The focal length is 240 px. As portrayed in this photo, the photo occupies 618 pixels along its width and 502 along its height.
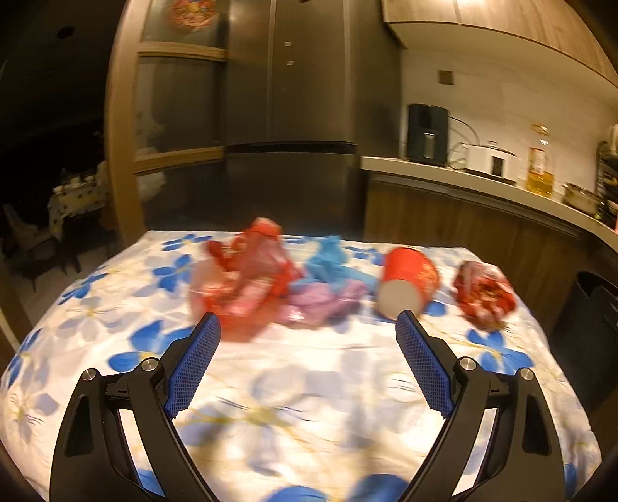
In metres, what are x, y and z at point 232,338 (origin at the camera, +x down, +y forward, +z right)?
(0.085, 0.217, -0.074)

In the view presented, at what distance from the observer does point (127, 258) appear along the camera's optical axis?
36.4cm

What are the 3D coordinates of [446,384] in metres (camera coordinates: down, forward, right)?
(0.043, 0.060, 0.046)

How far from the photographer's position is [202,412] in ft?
0.454

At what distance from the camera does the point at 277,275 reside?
0.243 m

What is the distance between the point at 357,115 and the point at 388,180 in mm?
270

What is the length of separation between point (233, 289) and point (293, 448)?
0.155 m

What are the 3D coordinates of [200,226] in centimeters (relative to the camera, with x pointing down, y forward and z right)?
(-14.9, 128.3, -62.2)

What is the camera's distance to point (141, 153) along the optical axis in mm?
846

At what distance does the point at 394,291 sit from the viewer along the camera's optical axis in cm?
23.2

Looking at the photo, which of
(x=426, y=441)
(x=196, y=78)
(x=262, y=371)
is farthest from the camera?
(x=196, y=78)

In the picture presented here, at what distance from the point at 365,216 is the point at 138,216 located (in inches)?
40.06

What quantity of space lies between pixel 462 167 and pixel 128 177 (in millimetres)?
1586

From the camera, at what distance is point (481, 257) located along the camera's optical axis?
0.701 meters

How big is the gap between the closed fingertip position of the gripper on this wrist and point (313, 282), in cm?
11.8

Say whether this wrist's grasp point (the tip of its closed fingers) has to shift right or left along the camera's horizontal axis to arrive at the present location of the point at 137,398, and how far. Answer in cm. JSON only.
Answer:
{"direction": "left", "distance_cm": 5.1}

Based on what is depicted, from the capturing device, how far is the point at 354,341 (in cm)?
22.0

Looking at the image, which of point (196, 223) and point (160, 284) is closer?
point (160, 284)

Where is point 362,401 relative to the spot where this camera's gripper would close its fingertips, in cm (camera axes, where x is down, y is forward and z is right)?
(8.2, 2.8, 4.4)

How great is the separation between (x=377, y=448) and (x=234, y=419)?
0.106 m

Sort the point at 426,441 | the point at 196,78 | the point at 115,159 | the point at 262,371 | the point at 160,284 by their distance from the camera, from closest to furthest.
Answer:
the point at 426,441 < the point at 262,371 < the point at 160,284 < the point at 115,159 < the point at 196,78

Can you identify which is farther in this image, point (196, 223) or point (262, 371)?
point (196, 223)

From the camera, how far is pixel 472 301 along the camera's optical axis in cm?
24.0

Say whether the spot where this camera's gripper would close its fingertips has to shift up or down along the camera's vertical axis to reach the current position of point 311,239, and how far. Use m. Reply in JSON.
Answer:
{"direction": "up", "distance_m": 0.059}

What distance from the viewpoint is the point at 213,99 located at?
1.061 meters

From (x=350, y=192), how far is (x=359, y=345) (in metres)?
0.713

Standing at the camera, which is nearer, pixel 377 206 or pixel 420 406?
pixel 420 406
